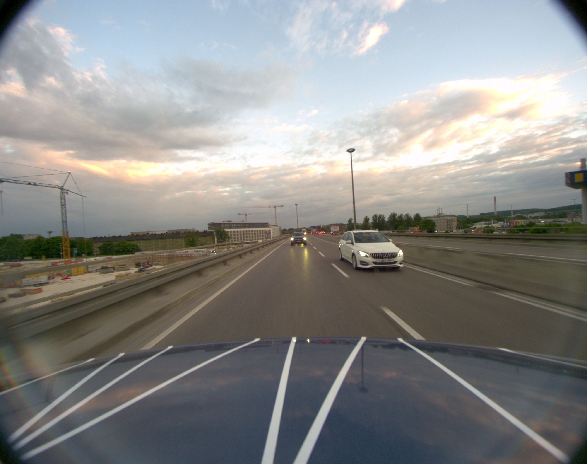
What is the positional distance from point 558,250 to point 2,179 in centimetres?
10771

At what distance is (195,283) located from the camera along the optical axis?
6475 millimetres

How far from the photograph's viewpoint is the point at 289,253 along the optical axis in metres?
16.1

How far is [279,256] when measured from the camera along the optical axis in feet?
47.2

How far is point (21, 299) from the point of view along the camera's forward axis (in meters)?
36.6

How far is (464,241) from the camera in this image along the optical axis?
17.9 meters

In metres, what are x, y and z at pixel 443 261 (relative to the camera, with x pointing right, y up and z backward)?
(5.78, -1.04, -7.98)

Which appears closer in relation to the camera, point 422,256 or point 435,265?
point 435,265

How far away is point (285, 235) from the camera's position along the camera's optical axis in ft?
157

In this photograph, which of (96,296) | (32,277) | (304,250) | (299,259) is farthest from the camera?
(32,277)

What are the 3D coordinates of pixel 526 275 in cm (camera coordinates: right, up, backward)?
(570, -102, -506)

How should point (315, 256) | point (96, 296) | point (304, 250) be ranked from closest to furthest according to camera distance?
point (96, 296)
point (315, 256)
point (304, 250)

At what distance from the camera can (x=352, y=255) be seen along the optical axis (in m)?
9.20

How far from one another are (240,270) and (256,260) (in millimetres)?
3471

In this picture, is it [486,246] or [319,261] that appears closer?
[319,261]

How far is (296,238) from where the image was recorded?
83.2 ft

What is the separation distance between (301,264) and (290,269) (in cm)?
161

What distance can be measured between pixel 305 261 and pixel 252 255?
14.1 ft

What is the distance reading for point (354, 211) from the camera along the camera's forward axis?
251ft

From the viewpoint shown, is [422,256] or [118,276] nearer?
[422,256]

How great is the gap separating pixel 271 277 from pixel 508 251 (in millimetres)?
13383

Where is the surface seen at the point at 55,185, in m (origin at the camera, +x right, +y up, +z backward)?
(-75.91, 15.58, -65.50)

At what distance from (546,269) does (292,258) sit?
33.9 feet
